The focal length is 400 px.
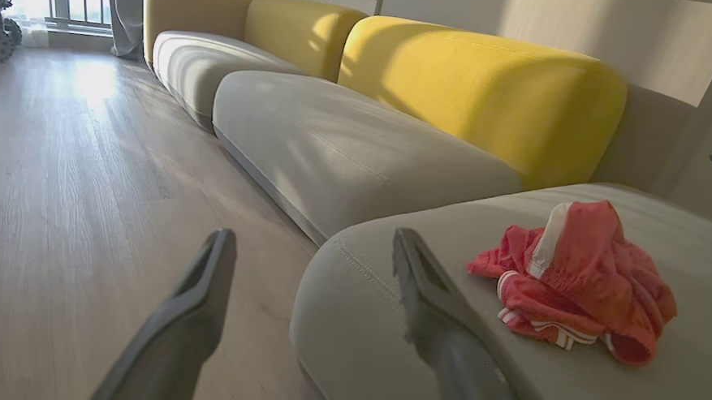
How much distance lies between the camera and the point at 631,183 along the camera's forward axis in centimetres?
125.2

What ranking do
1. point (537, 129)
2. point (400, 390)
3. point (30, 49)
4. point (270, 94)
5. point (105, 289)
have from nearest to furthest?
point (400, 390)
point (105, 289)
point (537, 129)
point (270, 94)
point (30, 49)

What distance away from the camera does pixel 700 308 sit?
0.596m

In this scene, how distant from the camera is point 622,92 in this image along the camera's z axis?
1.167 meters

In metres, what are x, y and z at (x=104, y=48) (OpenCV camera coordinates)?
(-1.974, -1.194, 2.935)

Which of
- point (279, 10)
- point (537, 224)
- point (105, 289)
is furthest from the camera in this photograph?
point (279, 10)

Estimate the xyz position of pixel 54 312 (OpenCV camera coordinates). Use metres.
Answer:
(-0.602, 0.227, 0.745)

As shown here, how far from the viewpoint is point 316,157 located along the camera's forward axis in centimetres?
104.9

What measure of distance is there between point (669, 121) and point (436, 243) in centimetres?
99.7

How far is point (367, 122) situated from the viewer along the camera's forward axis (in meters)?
1.186

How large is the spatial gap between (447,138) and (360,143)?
33.4cm

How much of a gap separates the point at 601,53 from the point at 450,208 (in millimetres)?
930

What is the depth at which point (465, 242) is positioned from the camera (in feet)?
2.045

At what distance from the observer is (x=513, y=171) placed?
1.187 m

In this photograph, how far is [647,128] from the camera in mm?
1213

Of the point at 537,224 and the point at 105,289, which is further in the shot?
the point at 105,289

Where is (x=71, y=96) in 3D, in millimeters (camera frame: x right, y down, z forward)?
(-1458, -534, 1908)

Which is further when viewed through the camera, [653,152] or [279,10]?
[279,10]

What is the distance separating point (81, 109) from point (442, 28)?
1657mm

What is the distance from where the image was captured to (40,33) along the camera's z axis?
2659 millimetres

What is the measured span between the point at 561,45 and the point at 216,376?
1.442 meters

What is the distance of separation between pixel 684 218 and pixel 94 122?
2088mm

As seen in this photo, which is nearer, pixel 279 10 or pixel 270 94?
pixel 270 94
